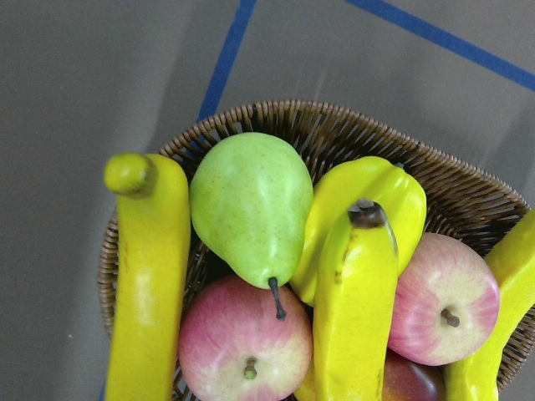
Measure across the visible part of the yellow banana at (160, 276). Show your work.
Real size: about 3.6 cm
Edge pixels: (118, 277), (185, 276)
Size in the image = sqrt((185 - 118)^2 + (277 - 276)^2) = 67 px
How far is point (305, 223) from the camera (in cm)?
21.5
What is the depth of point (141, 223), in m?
0.18
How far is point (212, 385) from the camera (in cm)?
21.5
